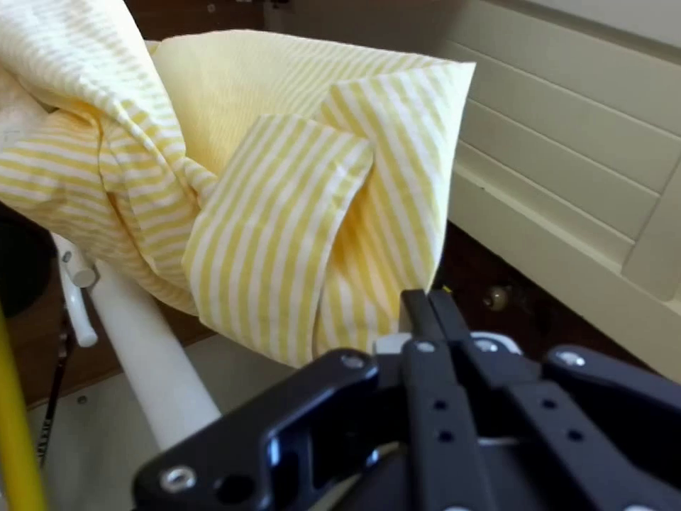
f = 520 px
1. What's the depth to pixel x=348, y=241?
18.7 cm.
2. So how far away from us is pixel x=679, y=57 in this picture?
66.8 cm.
3. quick check: pixel x=268, y=489 or pixel x=128, y=459 closer to cam?
Pixel x=268, y=489.
4. depth check: pixel x=419, y=326 beyond pixel x=210, y=438? Write 1 for yes and 0 for no.
1
